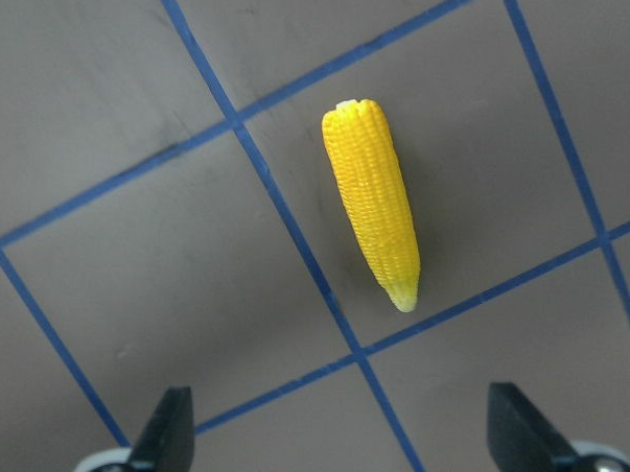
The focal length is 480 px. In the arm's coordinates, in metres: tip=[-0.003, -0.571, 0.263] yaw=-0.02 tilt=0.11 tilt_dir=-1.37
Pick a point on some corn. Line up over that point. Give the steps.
Corn: pixel (356, 135)
Where the gripper would land: (305, 224)
Gap right in the image: about 0.036 m
Gap up in the image: about 0.078 m
Image right, in the arm's axes = (cos(yaw), sin(yaw)) = (cos(-0.02), sin(-0.02)) = (1.000, -0.020)
Image up, in the arm's axes = (-sin(yaw), cos(yaw)) = (0.020, 1.000)
Move = gap right * image right + gap up * image up = 0.036 * (1.000, -0.020) + 0.078 * (0.020, 1.000) = (0.038, 0.077) m
New position = tip + move = (-0.003, -0.571) + (0.038, 0.077) = (0.035, -0.494) m
Length of the move = sqrt(0.038^2 + 0.077^2) = 0.086 m
Lined up before moving (within 0.02 m)? 0.086 >= 0.02, so no
